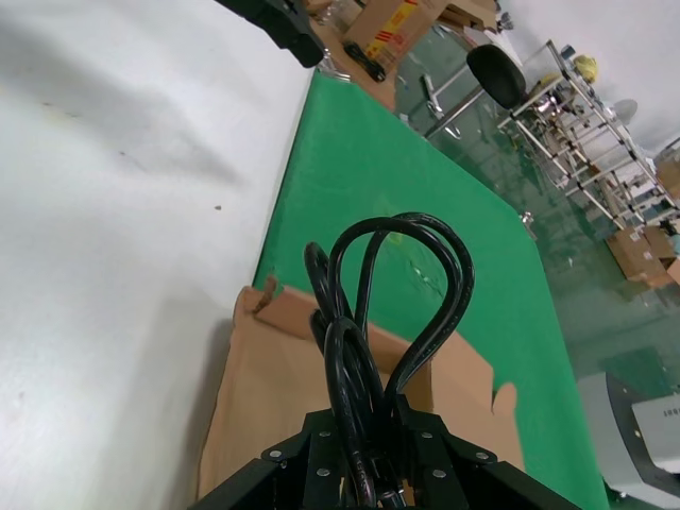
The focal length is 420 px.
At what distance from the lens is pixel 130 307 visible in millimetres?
319

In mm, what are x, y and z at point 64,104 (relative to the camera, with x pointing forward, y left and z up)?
(368, 249, 137)

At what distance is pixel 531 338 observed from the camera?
0.695 meters

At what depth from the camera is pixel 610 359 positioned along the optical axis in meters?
3.101

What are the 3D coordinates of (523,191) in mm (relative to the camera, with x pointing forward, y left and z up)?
(3740, -1632, 593)

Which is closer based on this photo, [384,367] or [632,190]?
[384,367]

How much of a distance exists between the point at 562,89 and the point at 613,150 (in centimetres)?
87.4

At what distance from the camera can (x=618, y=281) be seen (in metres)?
4.145

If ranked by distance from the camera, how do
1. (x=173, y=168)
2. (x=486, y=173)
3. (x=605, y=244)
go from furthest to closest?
(x=605, y=244) → (x=486, y=173) → (x=173, y=168)

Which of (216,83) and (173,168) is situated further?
(216,83)

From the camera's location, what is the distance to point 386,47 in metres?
1.593

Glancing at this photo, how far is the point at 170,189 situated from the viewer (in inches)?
15.48

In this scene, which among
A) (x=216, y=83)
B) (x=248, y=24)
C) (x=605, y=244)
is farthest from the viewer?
(x=605, y=244)

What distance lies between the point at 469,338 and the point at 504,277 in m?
0.207

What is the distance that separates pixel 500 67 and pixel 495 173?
1.668 metres

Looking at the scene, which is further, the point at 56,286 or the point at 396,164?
the point at 396,164

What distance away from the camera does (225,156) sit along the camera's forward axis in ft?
1.502

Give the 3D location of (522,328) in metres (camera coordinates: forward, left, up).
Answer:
(0.689, -0.299, -0.119)

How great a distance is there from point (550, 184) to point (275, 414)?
4.664 meters

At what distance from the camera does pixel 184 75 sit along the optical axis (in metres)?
0.479

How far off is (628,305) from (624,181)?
1.754m

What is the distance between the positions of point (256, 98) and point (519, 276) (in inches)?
21.95

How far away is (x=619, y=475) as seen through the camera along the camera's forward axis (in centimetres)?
182.0
